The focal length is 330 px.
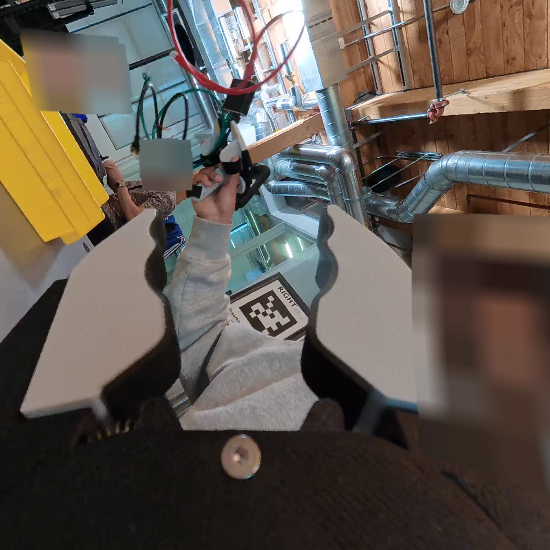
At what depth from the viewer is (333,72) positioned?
8.686ft

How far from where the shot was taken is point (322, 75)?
8.551ft

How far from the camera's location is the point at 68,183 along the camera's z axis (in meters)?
0.463

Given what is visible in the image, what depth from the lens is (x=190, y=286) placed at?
23.53 inches

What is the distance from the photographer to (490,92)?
2.086 metres

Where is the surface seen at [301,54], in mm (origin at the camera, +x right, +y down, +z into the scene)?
(224, -1920, 2622)

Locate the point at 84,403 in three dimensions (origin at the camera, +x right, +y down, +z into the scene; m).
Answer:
(-0.036, 0.023, 0.062)

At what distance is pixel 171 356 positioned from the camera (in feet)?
0.243

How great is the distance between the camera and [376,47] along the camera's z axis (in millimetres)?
2986

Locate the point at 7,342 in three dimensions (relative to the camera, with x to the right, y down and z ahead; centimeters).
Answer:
(-5.9, 1.4, 7.0)

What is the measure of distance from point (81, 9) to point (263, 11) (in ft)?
10.603

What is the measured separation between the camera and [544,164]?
173.8cm

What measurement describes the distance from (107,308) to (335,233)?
71 mm

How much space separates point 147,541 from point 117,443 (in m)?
0.014

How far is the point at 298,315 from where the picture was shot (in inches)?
47.39
